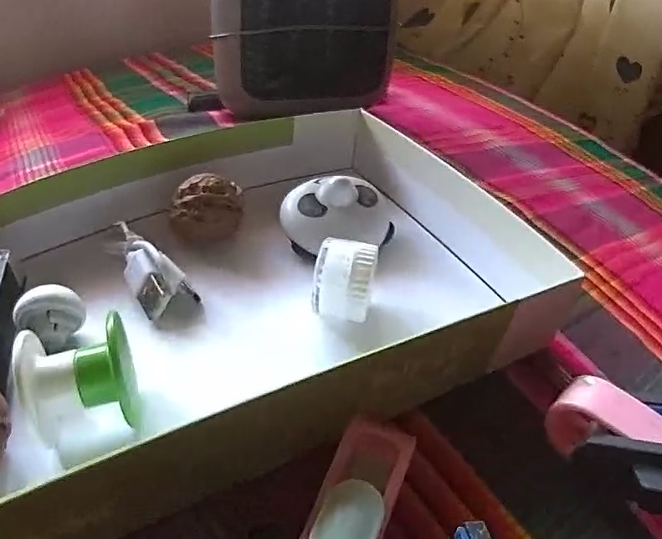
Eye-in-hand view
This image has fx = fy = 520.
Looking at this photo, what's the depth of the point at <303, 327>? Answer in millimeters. 177
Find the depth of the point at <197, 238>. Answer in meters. 0.205
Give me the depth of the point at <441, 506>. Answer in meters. 0.129
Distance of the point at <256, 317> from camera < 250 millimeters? yes
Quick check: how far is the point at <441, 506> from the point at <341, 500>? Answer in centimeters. 3.8
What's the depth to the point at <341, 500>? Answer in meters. 0.107
